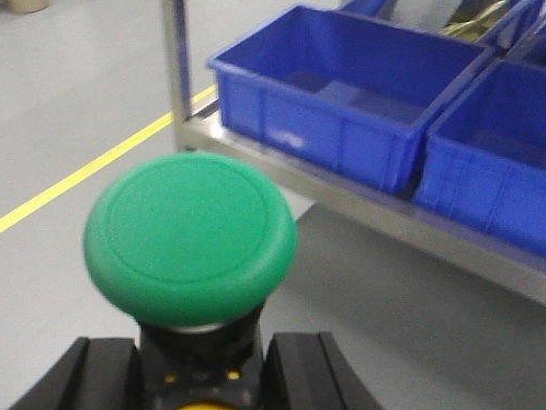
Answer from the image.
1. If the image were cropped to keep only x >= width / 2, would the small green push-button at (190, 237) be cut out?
Yes
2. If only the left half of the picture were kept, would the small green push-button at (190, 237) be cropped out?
No
